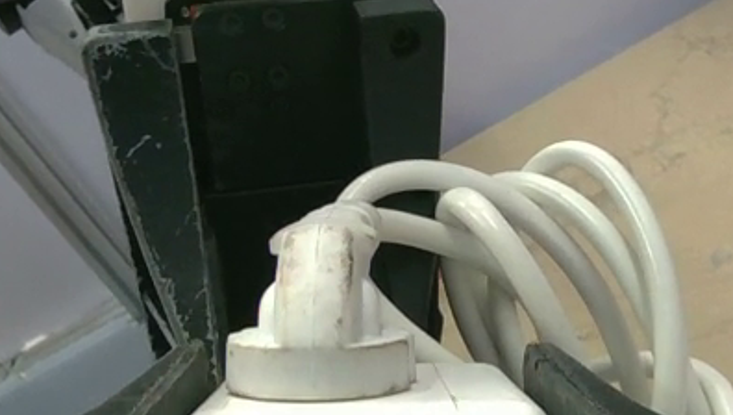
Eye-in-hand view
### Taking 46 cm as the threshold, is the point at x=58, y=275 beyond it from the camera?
yes

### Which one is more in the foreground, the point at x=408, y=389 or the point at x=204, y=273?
The nearer one is the point at x=408, y=389.

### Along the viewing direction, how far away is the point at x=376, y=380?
Roughly 12.6 cm.

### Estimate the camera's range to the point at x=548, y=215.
19.0 cm.

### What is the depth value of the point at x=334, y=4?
That's 19.5 cm.

